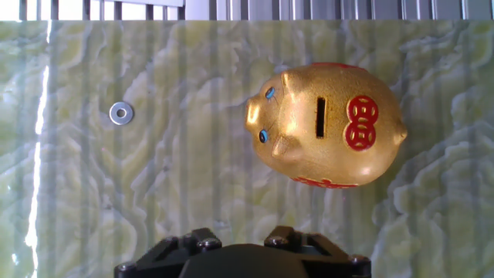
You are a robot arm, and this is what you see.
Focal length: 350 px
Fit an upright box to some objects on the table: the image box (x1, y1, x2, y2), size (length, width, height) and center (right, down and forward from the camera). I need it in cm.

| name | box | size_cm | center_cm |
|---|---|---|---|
| gold piggy bank | [245, 63, 407, 188] | [14.5, 11.8, 12.4] | [7.4, -1.0, 37.2] |

